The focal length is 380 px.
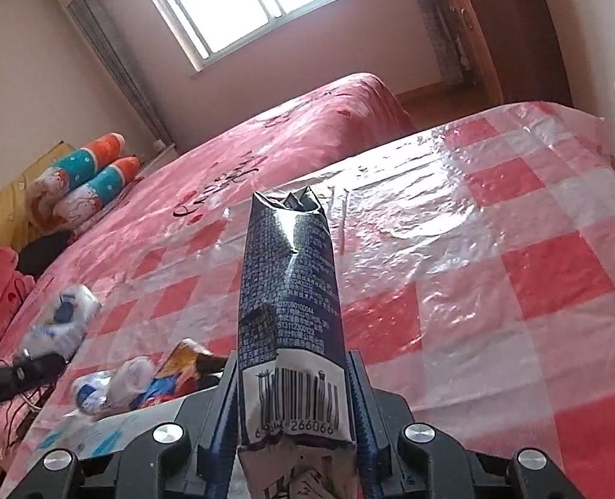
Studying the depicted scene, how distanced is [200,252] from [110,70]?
9.909ft

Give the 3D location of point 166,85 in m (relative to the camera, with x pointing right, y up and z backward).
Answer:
(-1.149, 1.363, -2.739)

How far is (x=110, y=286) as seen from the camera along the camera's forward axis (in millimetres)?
885

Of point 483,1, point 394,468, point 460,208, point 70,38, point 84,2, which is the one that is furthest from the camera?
point 70,38

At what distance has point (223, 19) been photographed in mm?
2440

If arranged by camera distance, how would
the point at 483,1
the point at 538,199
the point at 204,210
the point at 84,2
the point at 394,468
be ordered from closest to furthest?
the point at 394,468, the point at 538,199, the point at 204,210, the point at 483,1, the point at 84,2

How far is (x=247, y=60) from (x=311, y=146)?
6.562ft

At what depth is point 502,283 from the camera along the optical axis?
0.20m

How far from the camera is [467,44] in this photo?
1.66 metres

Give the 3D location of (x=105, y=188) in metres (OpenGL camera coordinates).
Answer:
(-1.185, 0.371, -1.978)

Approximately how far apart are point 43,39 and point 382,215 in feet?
11.10

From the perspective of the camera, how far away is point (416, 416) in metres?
0.16

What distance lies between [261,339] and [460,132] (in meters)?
0.36

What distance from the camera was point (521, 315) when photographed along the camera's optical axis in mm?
172

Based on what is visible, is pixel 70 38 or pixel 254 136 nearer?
pixel 254 136

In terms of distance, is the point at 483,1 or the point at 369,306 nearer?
the point at 369,306

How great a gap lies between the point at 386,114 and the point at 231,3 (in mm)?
1853

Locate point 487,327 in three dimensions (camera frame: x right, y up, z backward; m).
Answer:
(0.095, -0.040, -0.178)

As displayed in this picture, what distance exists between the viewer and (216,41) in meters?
2.56

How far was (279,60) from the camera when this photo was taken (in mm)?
2450

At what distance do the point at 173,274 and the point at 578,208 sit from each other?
422 millimetres

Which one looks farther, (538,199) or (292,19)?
(292,19)

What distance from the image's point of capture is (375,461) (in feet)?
0.23
